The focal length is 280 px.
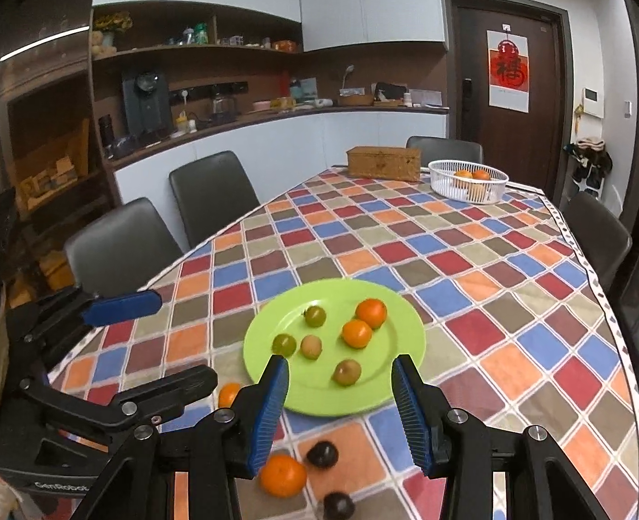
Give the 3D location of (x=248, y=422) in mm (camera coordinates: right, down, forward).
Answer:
(-22, 48, 74)

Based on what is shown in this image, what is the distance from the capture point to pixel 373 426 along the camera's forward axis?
0.785 feet

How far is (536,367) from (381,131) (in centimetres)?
188.4

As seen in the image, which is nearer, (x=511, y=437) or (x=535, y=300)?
(x=511, y=437)

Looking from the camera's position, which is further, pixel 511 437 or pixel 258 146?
pixel 258 146

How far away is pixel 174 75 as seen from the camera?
4.041 ft

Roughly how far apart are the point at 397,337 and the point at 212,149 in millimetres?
1204

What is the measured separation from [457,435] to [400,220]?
0.612m

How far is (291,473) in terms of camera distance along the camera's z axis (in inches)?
7.16

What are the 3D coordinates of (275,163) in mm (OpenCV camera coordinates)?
(-262, -566, 1583)

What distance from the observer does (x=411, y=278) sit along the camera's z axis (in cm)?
44.0

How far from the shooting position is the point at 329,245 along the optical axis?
1.839 ft

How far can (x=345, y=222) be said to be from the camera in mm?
651

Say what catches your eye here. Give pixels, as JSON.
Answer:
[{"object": "green plate", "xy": [384, 385]}]

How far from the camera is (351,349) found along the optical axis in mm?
325

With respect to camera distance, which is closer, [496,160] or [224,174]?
[224,174]

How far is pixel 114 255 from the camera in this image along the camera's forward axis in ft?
2.422

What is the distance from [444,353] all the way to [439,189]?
607 millimetres
